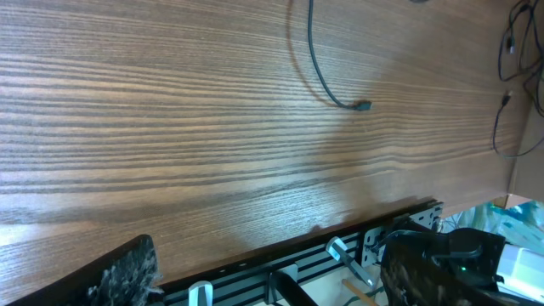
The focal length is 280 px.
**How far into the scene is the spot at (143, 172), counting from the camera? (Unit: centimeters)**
About 26.7 cm from the camera.

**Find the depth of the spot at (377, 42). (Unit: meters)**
Somewhere near 0.388 m.

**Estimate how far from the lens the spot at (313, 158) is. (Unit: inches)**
I'd say 14.8 in.

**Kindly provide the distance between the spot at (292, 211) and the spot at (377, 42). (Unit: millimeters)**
My estimate is 265 mm.

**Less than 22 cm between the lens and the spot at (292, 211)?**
No

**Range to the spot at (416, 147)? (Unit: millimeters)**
I'd estimate 495 mm.

